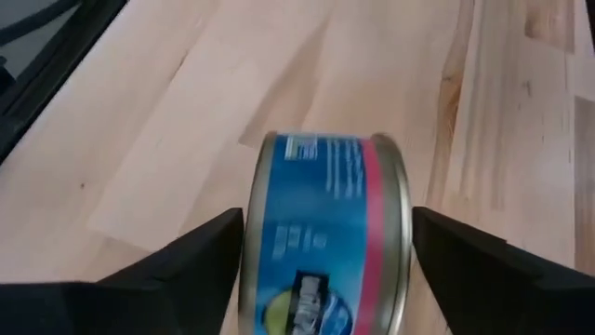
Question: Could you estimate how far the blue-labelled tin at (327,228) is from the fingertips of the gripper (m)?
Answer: 0.024m

